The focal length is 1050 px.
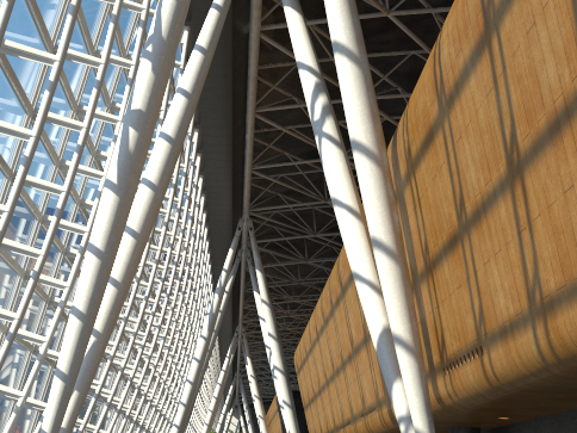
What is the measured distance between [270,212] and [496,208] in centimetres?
4440

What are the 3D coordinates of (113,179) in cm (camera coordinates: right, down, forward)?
(-302, -63, 1845)

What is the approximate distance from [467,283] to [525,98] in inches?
165

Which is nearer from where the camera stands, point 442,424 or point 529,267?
point 529,267

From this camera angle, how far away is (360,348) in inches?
1064

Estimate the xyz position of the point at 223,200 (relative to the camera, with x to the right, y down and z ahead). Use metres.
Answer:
(-2.85, -0.65, 46.81)

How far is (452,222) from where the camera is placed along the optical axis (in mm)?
15898

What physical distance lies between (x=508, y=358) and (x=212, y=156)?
2770cm

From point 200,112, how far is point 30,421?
49.8 feet

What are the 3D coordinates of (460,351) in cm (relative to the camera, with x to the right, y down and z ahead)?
(271, 211, 1665)

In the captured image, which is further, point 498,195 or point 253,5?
point 253,5

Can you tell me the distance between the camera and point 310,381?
137 ft

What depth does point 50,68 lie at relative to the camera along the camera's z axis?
1844 cm

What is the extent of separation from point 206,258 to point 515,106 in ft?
136

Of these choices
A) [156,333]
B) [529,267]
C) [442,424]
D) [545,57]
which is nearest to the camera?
[545,57]

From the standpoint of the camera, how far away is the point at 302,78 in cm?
2351

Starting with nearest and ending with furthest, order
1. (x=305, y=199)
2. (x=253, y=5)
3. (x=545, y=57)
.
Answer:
(x=545, y=57), (x=253, y=5), (x=305, y=199)

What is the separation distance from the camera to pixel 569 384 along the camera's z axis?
13.7 m

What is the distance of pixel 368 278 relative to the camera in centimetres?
2129

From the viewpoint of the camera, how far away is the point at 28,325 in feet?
70.2

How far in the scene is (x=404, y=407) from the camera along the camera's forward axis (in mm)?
20190

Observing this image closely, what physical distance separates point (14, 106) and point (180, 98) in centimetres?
635
